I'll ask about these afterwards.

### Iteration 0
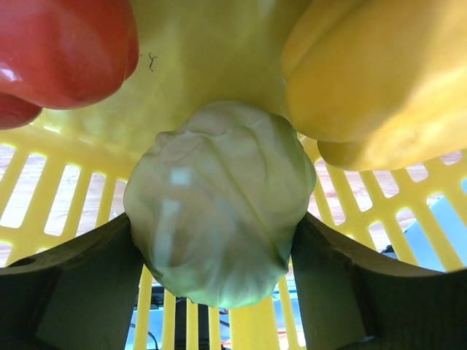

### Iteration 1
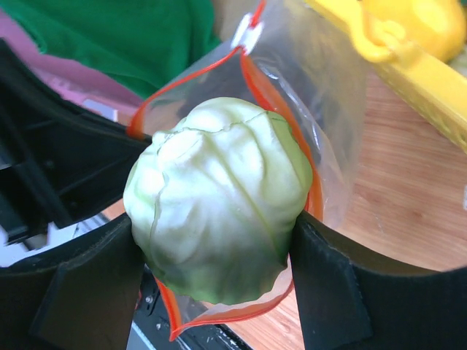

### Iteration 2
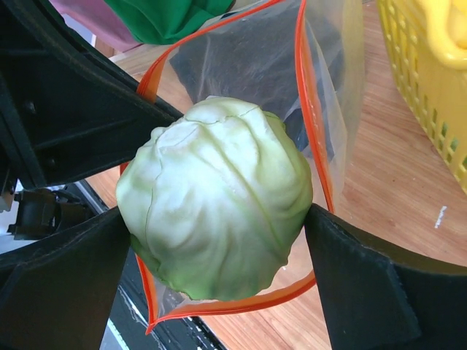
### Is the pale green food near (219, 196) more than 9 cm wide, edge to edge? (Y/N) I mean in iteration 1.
N

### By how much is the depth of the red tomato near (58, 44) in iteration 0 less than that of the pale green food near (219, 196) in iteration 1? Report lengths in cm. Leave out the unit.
3.2

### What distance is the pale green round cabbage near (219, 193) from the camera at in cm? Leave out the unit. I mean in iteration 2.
10.4

